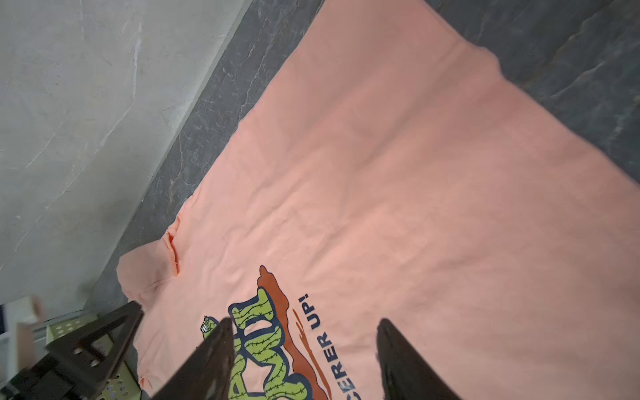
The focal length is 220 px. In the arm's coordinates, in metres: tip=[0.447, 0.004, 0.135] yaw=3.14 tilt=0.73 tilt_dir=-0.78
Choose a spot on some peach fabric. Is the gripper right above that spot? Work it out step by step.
Peach fabric: at (416, 202)
Where the gripper would land: (377, 263)
Offset right in the image ≈ 0.032 m
Offset up in the image ≈ 0.051 m
Image right, in the arm's axes = (cos(yaw), sin(yaw)) = (cos(3.14), sin(3.14)) = (-1.000, 0.002)
Image up, in the arm's axes = (-sin(yaw), cos(yaw)) = (-0.002, -1.000)
Move = offset right · image right + offset up · image up = 0.032 · (-1.000, 0.002) + 0.051 · (-0.002, -1.000) = (-0.032, -0.051) m
New position = tip + move = (0.447, 0.004) + (-0.032, -0.051) = (0.415, -0.047) m
Distance to move = √((-0.032)² + (-0.051)²) = 0.060 m
Lined up (within 0.02 m)? 0.060 ≥ 0.02, so no
